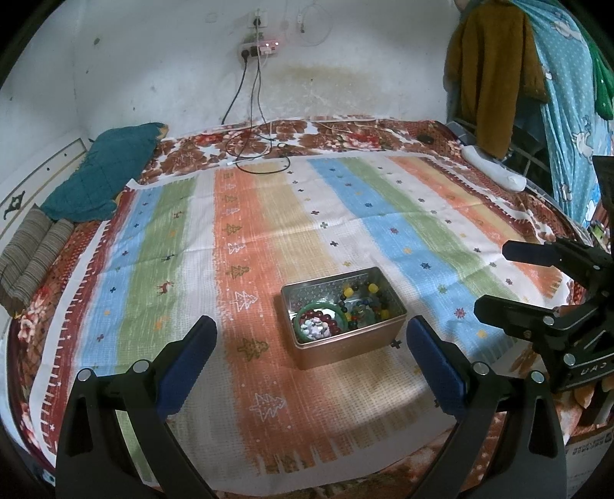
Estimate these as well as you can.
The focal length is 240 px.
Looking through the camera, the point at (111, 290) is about 33.5 cm away.
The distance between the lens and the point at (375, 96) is 101.5 cm.
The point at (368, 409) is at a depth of 22.3 cm.
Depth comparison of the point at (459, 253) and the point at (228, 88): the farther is the point at (228, 88).
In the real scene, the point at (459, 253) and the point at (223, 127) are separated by 105.5 cm, point to point.
